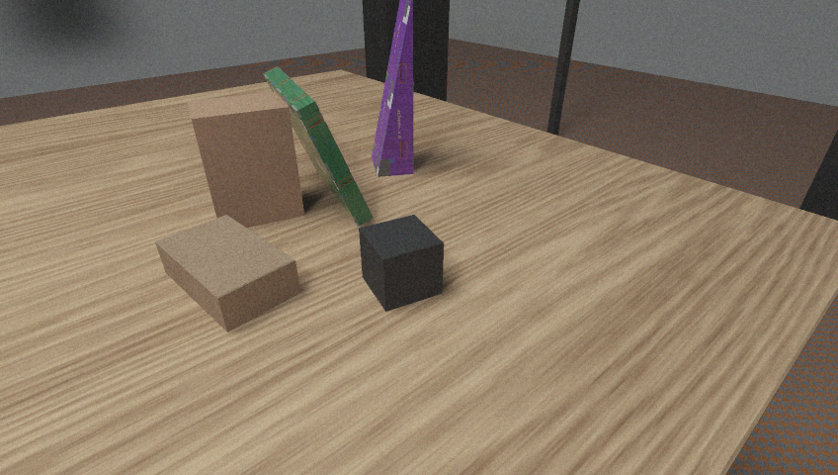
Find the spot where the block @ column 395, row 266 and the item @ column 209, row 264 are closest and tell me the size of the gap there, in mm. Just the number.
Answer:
51
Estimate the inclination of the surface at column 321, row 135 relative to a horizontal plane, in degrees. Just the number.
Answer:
90
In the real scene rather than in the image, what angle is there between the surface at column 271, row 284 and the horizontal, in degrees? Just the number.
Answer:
90
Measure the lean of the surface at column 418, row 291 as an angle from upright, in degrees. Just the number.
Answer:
0
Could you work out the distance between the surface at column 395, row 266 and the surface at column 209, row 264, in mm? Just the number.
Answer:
140
